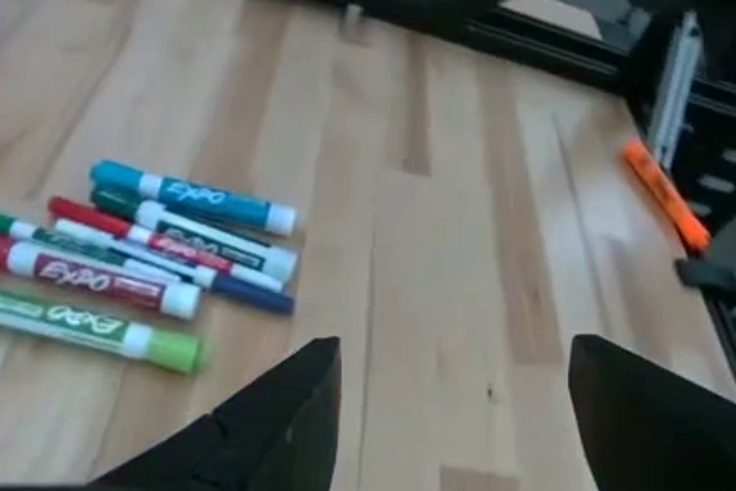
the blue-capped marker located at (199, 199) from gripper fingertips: 0.29 m
